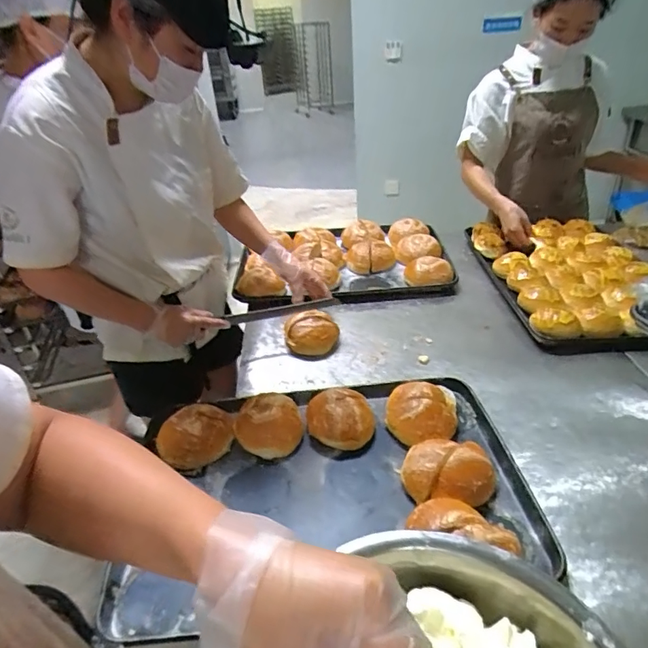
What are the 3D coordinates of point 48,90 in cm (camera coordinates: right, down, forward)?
(-45.1, -38.3, 75.4)

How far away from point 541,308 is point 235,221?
76.4cm

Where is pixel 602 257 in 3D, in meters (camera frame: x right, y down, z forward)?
(0.739, -0.176, 1.220)

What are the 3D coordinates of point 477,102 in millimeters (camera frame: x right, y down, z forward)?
(451, -651, 1355)

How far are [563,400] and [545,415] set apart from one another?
0.054 metres

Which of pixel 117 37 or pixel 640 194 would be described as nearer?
pixel 117 37

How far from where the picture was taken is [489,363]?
3.198 ft

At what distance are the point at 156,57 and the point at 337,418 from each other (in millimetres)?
665

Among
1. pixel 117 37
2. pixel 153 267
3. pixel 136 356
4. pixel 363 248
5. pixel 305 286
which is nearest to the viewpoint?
pixel 117 37

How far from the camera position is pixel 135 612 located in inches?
23.64

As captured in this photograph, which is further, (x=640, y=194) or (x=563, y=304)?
(x=640, y=194)

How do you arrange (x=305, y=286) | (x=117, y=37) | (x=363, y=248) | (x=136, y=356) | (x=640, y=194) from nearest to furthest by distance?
(x=117, y=37), (x=136, y=356), (x=305, y=286), (x=363, y=248), (x=640, y=194)

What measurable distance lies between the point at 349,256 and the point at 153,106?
25.96 inches

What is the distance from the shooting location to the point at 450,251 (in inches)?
54.89

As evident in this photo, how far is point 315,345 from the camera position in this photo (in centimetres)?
102.7

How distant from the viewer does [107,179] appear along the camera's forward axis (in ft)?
2.652

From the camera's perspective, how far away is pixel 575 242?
52.07 inches

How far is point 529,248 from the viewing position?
4.287 feet

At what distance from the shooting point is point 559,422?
2.719ft

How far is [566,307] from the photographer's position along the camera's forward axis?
3.454ft

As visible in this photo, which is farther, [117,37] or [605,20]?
[605,20]

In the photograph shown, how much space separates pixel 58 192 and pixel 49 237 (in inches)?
3.21

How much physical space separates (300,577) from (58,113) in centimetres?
82.6
